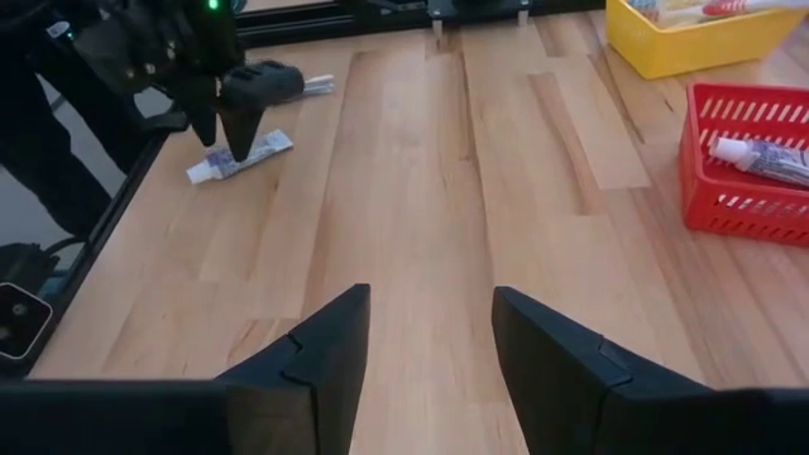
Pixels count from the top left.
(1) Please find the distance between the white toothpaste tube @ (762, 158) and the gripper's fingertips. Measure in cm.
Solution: 33.1 cm
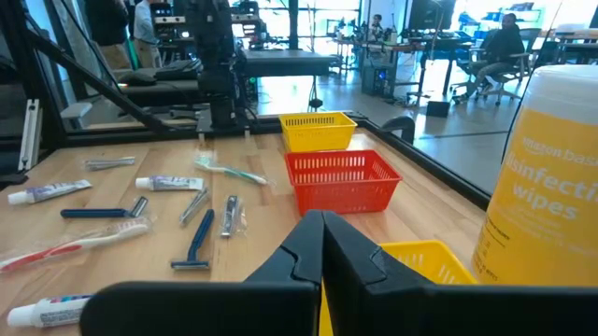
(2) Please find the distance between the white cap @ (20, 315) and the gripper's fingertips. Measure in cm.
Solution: 30.4 cm
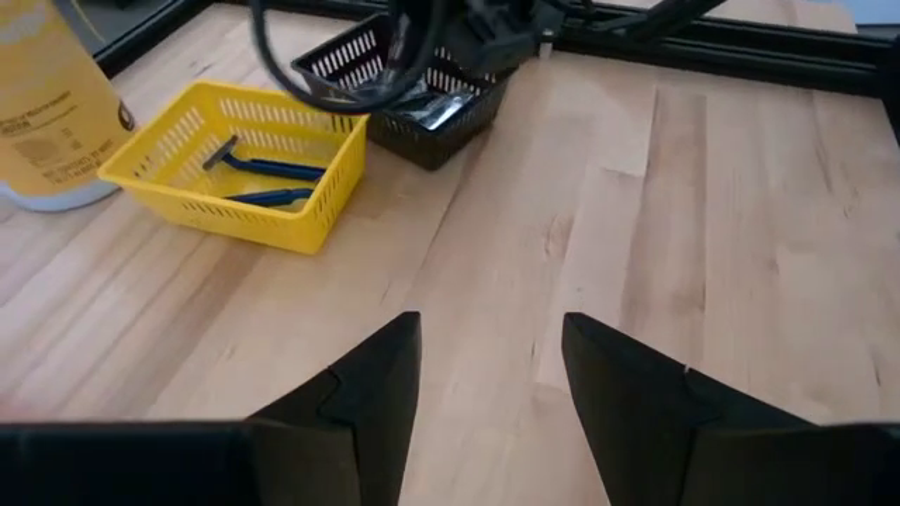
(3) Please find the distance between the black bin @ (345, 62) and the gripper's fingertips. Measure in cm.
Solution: 36.4 cm
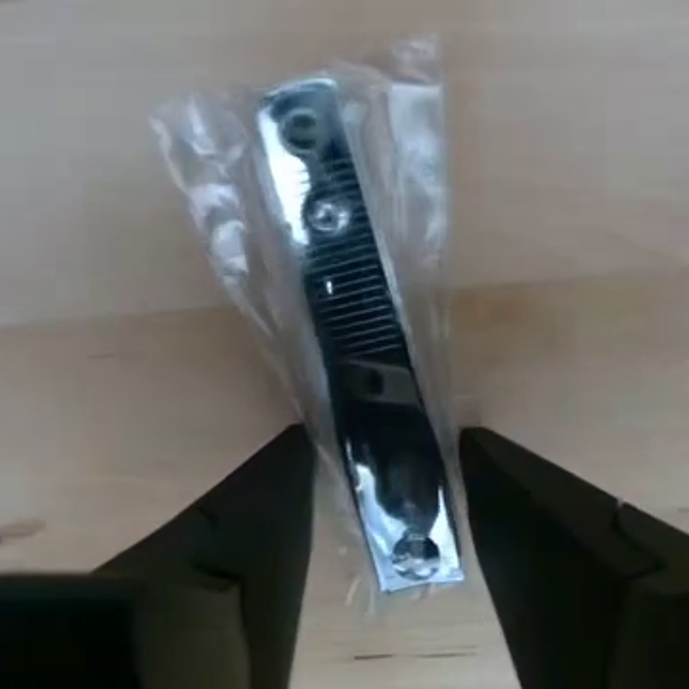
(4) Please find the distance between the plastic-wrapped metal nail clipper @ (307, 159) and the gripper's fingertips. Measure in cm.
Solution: 5.3 cm
